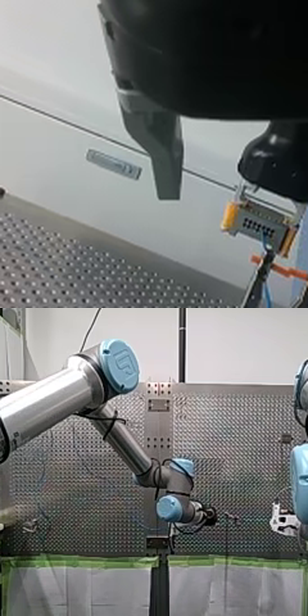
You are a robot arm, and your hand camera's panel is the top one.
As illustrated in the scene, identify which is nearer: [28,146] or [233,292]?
[233,292]

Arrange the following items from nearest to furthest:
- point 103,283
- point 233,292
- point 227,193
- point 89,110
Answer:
point 103,283 < point 233,292 < point 227,193 < point 89,110

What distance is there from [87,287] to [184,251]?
62.4cm

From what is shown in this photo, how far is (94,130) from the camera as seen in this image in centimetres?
115.1

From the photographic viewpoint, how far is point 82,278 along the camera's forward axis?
564 millimetres

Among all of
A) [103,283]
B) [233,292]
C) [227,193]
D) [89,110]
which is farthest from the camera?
[89,110]

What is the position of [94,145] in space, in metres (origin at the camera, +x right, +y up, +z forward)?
(-0.120, 0.018, 1.151)

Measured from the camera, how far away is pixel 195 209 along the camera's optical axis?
113.6cm

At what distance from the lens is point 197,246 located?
114.5 centimetres

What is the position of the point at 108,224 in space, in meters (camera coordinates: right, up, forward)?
(-0.093, -0.147, 1.165)

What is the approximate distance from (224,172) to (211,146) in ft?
0.189

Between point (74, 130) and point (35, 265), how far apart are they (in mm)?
620

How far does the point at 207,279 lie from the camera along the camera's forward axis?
0.665 m

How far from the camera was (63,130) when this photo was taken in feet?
3.793

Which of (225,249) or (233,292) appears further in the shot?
(225,249)

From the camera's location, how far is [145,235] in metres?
1.157

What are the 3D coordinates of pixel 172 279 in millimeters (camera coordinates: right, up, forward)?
(21, -146, 635)

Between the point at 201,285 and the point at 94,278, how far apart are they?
13.9cm

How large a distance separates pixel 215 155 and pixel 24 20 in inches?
18.89

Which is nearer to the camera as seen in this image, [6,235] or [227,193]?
[6,235]

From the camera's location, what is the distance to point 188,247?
1148 millimetres

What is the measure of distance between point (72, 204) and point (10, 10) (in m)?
0.417

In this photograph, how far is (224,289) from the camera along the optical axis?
0.657 metres
